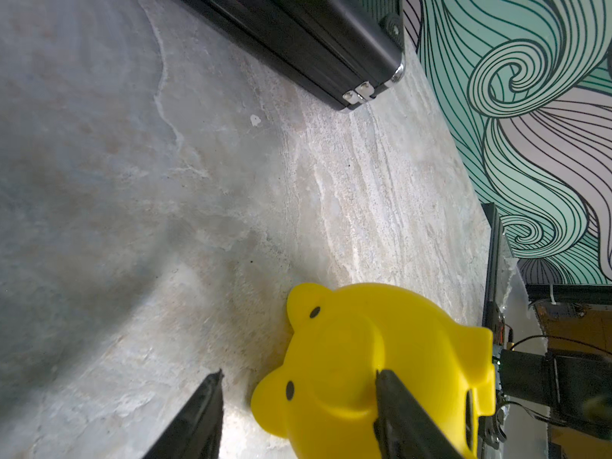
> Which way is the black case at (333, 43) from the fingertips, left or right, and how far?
I need to move sideways to line up with the black case at (333, 43), and the move is 24 millimetres to the right.
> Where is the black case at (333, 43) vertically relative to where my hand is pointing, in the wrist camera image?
In the gripper frame, the vertical correction needed to align with the black case at (333, 43) is 116 millimetres up.
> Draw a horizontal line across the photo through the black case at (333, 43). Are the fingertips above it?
No.
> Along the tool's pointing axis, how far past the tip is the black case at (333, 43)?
In the gripper's forward direction, the gap from the tips to the black case at (333, 43) measures 141 millimetres.
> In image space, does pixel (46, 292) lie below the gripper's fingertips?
No.
